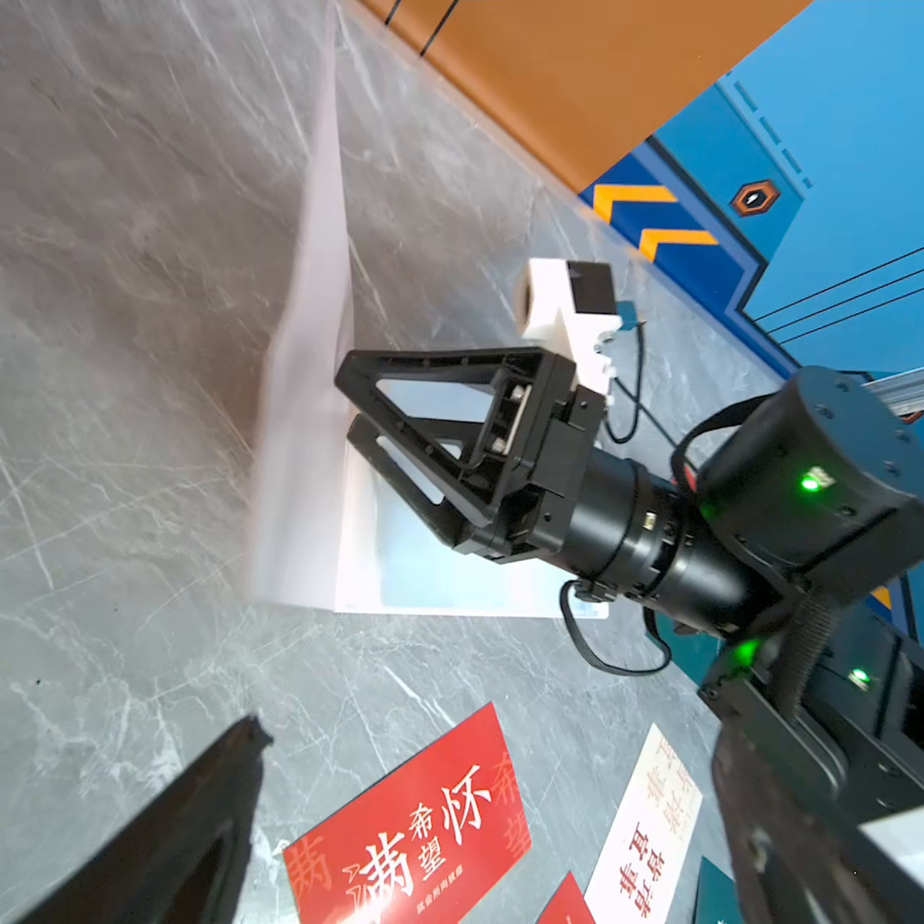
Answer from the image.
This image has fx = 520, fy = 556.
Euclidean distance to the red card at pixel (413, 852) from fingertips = 0.257 meters
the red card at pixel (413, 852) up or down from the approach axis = down
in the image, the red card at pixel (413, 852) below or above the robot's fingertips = below
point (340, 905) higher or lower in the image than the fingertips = lower
